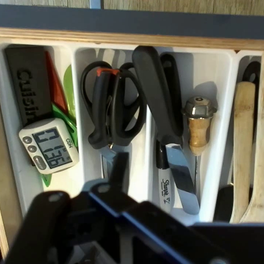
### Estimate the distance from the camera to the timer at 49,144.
37.7 centimeters, roughly.

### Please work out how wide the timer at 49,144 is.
About 6.4 centimeters across.

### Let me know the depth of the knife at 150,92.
Around 30.2 centimeters.

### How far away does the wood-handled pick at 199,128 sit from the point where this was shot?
Approximately 35.0 centimeters.

